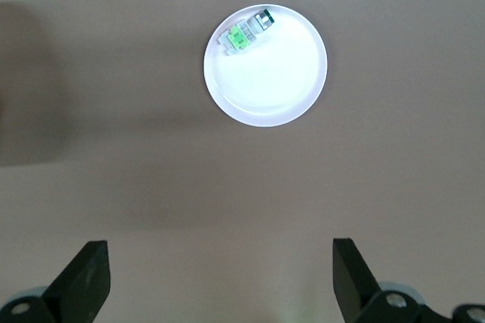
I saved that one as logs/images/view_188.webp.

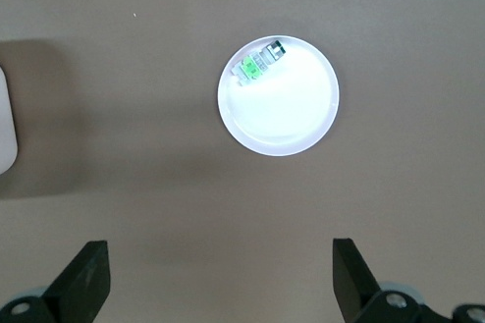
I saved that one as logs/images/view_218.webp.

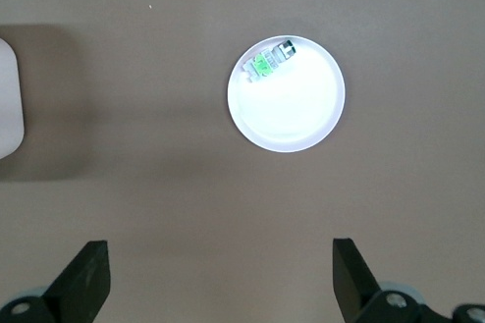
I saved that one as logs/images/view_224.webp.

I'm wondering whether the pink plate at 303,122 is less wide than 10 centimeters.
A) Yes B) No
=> B)
